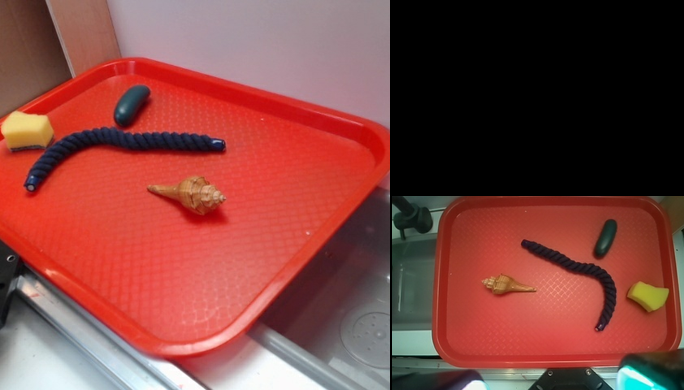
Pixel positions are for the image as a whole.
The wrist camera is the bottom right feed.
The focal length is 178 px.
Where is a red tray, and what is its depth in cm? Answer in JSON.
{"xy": [552, 353], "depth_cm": 29.1}
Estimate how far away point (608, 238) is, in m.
0.290
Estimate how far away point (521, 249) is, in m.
0.306
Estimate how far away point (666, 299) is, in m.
0.297
